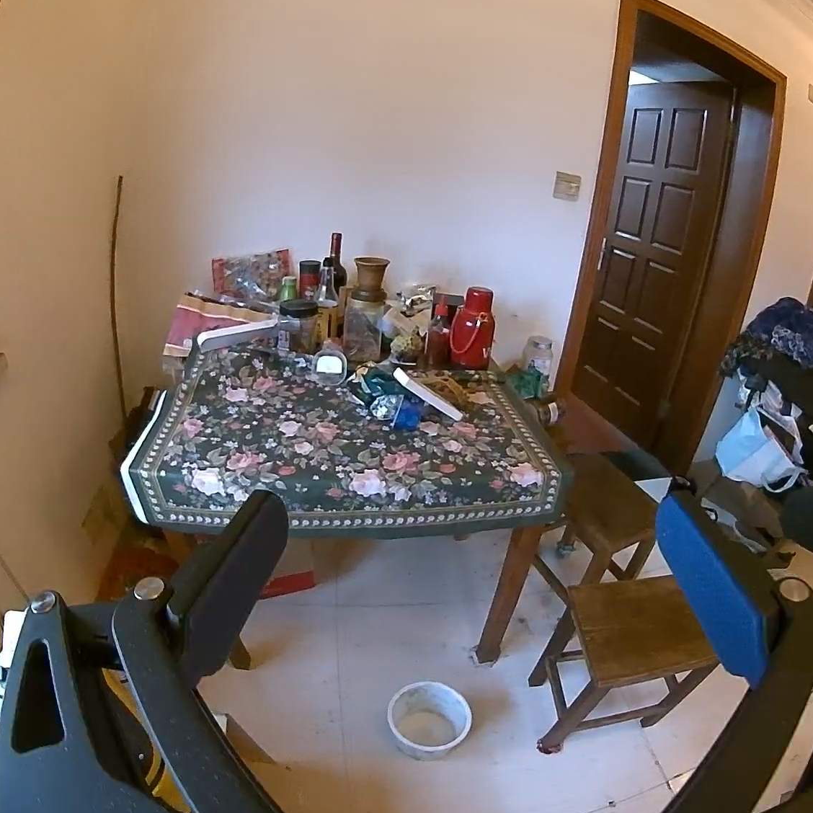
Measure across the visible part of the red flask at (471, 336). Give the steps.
Actual size ≈ 19.5 cm
Opposite edges: (466, 368), (479, 286)
Apparent size = √((479 - 466)² + (368 - 286)²) = 83 px
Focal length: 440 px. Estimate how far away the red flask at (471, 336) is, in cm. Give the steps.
Depth = focal length · actual size / apparent size = 440 · 19.5 / 83 = 103.4 cm
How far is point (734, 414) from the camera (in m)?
1.75
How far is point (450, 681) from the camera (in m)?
0.97
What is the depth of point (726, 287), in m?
1.69
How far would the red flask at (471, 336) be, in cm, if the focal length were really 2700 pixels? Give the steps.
Depth = focal length · actual size / apparent size = 2700 · 19.5 / 83 = 634.3 cm
